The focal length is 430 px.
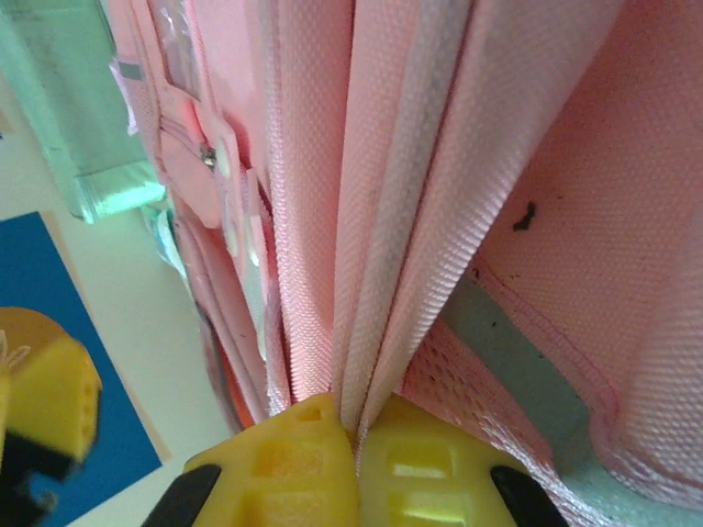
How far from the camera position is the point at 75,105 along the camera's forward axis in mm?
443

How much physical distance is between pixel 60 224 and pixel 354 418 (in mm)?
691

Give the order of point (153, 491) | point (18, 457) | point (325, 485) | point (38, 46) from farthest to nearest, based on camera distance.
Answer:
point (153, 491), point (38, 46), point (18, 457), point (325, 485)

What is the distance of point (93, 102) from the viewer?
0.451 metres

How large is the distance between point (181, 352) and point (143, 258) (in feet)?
0.528

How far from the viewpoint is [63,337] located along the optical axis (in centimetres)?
60.5

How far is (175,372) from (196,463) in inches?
26.56

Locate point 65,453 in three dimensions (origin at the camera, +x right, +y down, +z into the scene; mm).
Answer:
(-157, 107, 237)

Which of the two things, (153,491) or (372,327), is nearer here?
(372,327)

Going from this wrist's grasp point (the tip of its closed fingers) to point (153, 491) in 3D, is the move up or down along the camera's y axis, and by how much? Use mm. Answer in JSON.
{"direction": "down", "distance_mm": 310}

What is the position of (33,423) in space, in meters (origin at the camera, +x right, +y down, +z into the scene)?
(-0.174, 0.089, 0.235)

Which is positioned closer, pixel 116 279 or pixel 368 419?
pixel 368 419

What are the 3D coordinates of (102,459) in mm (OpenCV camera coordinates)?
(-351, 283, 610)

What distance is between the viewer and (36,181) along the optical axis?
24.14 inches

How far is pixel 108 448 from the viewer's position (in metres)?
0.615

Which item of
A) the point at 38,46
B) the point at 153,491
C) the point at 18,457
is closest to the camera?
the point at 18,457

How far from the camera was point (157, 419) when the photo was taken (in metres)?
0.653

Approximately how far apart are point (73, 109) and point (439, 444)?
0.514m

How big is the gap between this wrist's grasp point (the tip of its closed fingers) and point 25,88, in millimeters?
553

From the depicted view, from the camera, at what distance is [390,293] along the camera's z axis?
6.4 cm

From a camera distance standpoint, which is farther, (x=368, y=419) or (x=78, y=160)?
(x=78, y=160)

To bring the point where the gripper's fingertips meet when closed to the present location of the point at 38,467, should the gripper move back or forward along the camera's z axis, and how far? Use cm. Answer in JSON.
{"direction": "forward", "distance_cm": 14.1}

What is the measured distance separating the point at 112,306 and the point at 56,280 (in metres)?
0.082

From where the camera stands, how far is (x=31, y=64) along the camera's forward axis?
0.420 m

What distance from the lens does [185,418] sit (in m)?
0.673

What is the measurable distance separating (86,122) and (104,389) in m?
0.383

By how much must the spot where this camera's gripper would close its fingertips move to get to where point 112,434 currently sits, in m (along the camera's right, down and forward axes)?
(-0.344, 0.217, 0.526)
